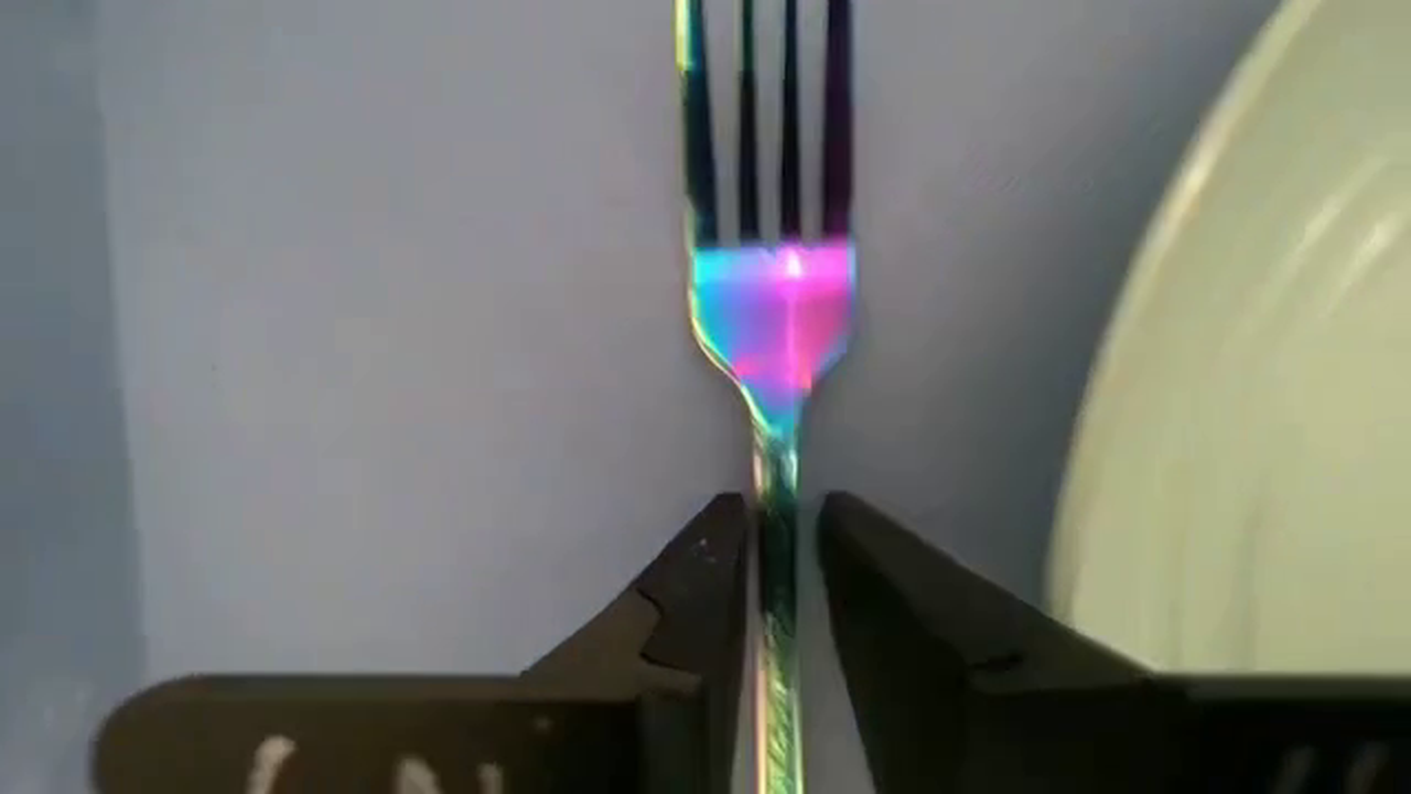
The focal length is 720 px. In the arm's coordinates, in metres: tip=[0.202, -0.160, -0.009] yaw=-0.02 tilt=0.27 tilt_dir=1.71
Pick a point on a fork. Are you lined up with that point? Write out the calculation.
Fork: at (770, 331)
Spot straight below the gripper: (776, 528)
Offset right in the image: about -0.002 m
Offset up in the image: about 0.029 m
Image right, in the arm's axes = (cos(yaw), sin(yaw)) = (cos(-0.02), sin(-0.02)) = (1.000, -0.020)
Image up, in the arm's axes = (-sin(yaw), cos(yaw)) = (0.020, 1.000)
Move = offset right * image right + offset up * image up = -0.002 * (1.000, -0.020) + 0.029 * (0.020, 1.000) = (-0.001, 0.029) m
Goal = tip + move = (0.202, -0.160) + (-0.001, 0.029) = (0.201, -0.131) m
Distance to move = sqrt((-0.001)^2 + 0.029^2) = 0.029 m
Lined up (within 0.02 m)? 0.029 >= 0.02, so no
